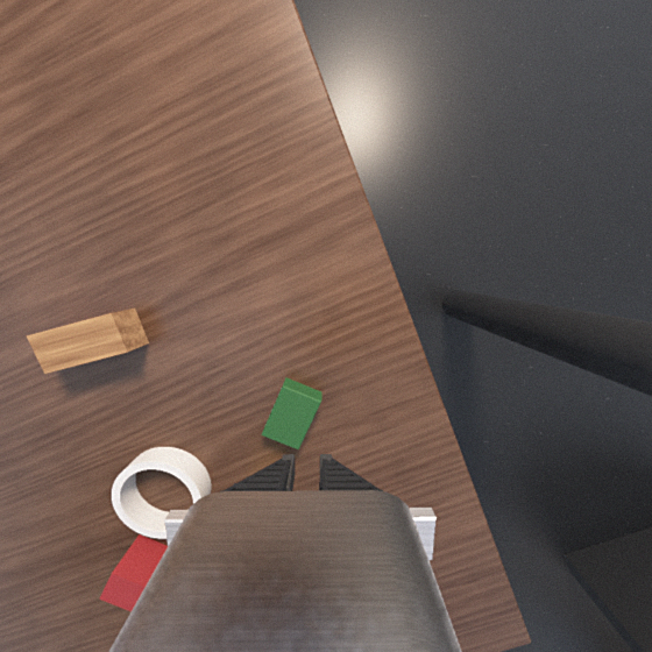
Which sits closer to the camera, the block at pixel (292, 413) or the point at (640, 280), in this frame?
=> block at pixel (292, 413)
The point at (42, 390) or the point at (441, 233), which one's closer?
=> point at (42, 390)
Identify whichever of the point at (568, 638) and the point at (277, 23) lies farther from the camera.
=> point at (568, 638)
